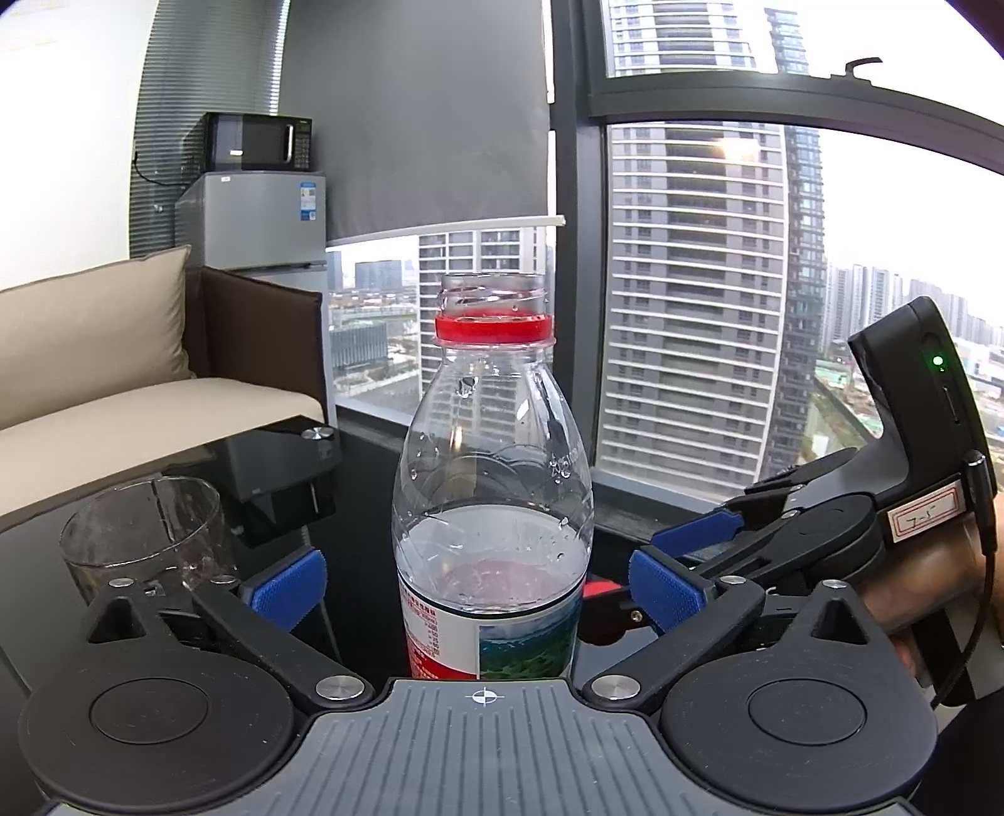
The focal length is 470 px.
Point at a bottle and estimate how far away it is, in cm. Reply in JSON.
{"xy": [493, 488], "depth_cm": 12.5}
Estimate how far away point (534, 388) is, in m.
0.132
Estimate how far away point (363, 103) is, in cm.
133.7
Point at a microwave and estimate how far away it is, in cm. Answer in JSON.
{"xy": [224, 142], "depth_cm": 124.7}
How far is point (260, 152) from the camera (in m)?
1.359
